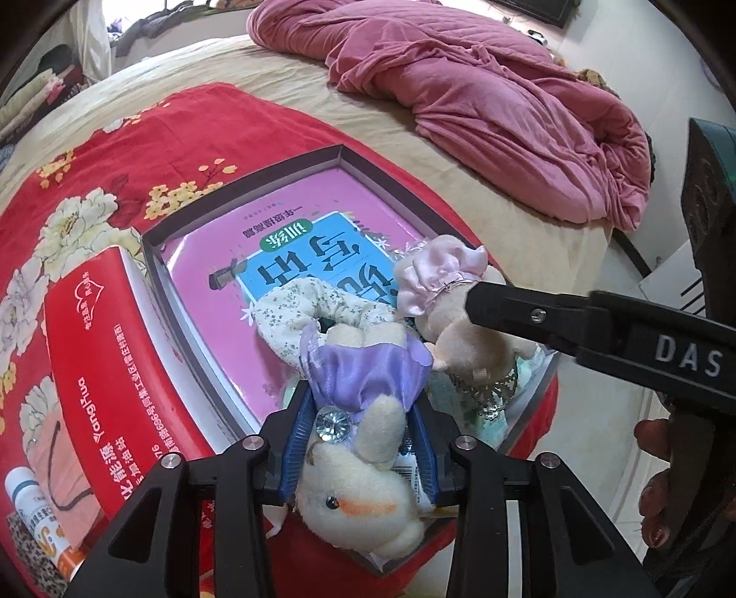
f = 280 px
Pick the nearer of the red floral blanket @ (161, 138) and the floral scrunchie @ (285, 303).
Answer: That would be the floral scrunchie.
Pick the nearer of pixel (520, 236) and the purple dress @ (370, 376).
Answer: That would be the purple dress @ (370, 376).
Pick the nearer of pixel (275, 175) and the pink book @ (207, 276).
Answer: That would be the pink book @ (207, 276).
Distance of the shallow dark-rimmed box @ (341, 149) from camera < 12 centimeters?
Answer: No.
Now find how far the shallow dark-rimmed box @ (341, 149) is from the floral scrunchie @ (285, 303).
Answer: Just about 19.9 centimeters.
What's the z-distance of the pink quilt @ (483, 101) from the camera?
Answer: Roughly 28.7 centimeters.
